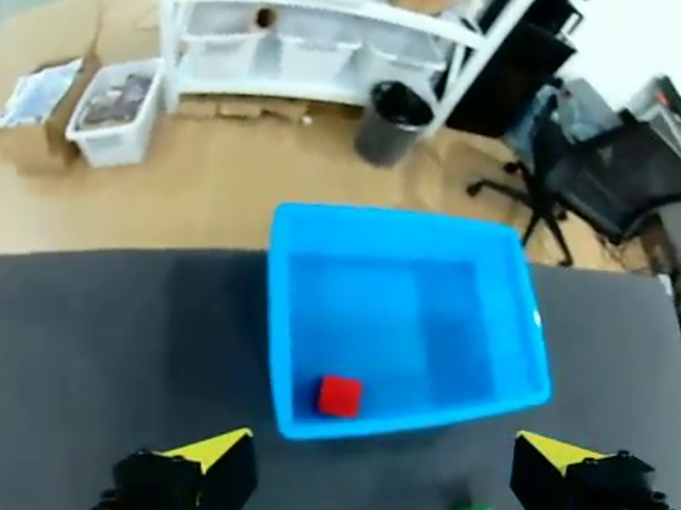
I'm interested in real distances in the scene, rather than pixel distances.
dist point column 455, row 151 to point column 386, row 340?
approximately 4.9 feet
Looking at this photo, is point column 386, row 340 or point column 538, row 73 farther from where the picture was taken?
point column 538, row 73
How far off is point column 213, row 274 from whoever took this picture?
approximately 1.0 feet
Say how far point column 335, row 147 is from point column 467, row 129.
approximately 2.4 feet
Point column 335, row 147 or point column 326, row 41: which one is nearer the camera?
point column 326, row 41
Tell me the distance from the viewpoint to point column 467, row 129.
approximately 5.4 feet
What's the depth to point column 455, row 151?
approximately 5.2 feet
